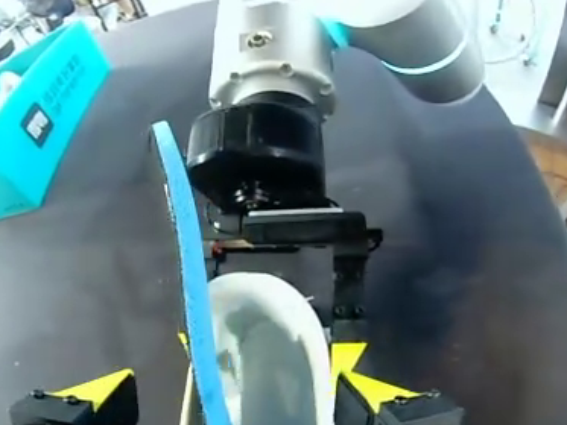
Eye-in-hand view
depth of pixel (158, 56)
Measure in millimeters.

534 mm

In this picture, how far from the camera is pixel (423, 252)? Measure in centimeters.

25.7 cm

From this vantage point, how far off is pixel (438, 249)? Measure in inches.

10.1 in

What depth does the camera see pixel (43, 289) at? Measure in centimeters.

27.8 cm

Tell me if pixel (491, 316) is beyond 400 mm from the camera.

No

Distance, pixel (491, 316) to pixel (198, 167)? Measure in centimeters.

24.9 cm

